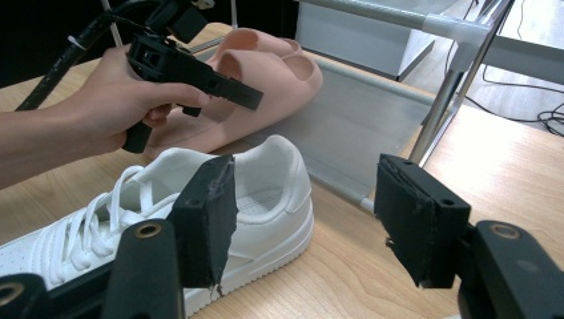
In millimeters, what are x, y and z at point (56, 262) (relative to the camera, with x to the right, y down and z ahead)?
(-142, 66, 181)

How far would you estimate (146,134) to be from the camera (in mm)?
288

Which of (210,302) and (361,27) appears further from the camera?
(361,27)

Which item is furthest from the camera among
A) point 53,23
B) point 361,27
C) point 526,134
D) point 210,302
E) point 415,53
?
point 415,53

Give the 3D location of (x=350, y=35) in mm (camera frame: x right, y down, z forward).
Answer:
(422, -756, 1760)

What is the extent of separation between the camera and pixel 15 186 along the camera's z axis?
0.319 meters

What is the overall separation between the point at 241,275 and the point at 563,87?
8.212 feet

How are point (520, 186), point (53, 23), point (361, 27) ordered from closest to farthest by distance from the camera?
point (520, 186) < point (53, 23) < point (361, 27)

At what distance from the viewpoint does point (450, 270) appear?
0.073m

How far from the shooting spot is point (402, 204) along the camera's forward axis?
83mm

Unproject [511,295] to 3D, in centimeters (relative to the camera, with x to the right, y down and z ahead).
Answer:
(3.9, 2.3, 4.9)

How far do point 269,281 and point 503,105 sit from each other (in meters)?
1.986

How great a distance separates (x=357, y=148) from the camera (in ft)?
1.233

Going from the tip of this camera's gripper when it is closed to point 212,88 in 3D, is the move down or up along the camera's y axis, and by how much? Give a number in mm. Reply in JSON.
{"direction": "up", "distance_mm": 76}

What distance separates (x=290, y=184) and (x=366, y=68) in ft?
5.863

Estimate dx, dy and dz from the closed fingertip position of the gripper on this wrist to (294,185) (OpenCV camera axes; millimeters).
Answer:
(1, 13, 105)

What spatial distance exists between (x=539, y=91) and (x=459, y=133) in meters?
1.990

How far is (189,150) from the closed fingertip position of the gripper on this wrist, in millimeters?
136

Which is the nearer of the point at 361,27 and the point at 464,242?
the point at 464,242

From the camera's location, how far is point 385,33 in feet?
5.402

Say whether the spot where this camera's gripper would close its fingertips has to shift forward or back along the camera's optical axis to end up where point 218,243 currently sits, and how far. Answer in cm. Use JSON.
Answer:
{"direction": "back", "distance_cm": 3.0}

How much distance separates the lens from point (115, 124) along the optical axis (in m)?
0.246

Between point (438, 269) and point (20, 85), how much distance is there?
0.639 m

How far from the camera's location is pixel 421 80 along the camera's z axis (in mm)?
1847

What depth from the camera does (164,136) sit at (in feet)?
1.047

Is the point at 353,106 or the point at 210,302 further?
the point at 353,106

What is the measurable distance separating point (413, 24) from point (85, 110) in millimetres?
253
